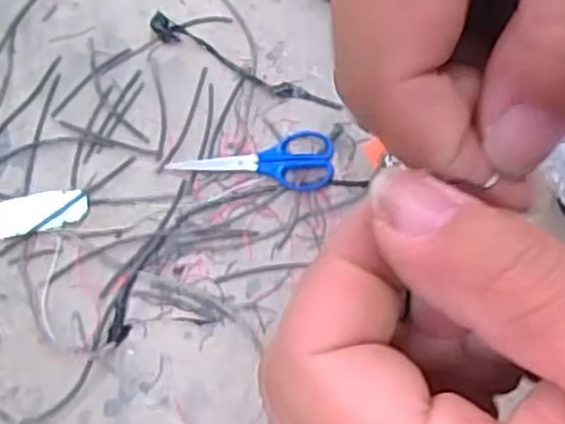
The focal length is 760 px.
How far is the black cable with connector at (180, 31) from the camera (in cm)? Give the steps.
Edge pixels: (151, 16), (337, 109)
Real size ~ 21.5 cm
Apparent size = sqrt((337 - 151)**2 + (109 - 16)**2) = 208 px
Depth = focal length * real size / apparent size = 760 * 21.5 / 208 = 78.6 cm
